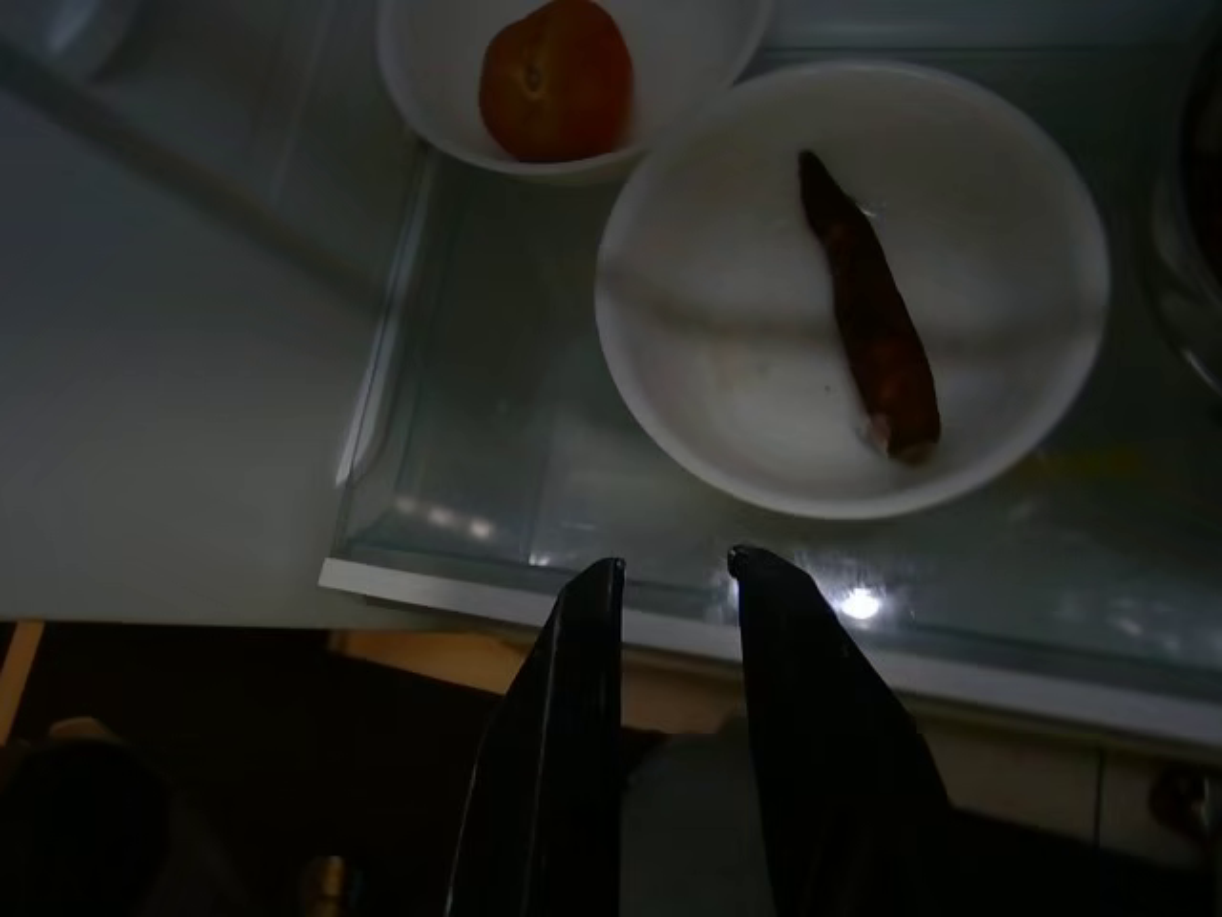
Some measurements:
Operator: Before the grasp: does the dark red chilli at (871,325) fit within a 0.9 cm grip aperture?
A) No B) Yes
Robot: A) No
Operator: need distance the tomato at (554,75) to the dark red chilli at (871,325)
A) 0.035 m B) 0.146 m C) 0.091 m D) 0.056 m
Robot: B) 0.146 m
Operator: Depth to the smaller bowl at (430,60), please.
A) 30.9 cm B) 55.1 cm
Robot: A) 30.9 cm
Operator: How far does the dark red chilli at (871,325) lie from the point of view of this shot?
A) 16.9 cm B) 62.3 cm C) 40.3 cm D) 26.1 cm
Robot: D) 26.1 cm
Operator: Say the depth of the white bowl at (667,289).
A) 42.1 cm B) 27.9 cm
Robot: B) 27.9 cm
